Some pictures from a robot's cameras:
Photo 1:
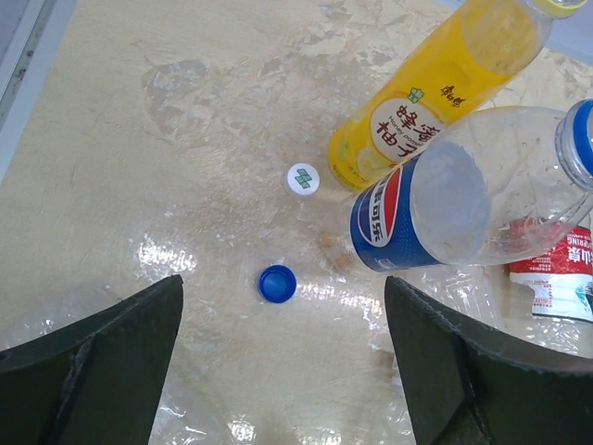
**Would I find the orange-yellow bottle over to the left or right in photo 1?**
right

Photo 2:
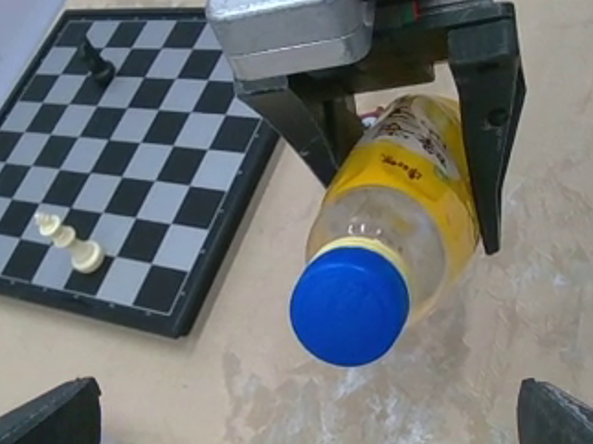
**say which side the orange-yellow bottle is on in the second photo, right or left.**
right

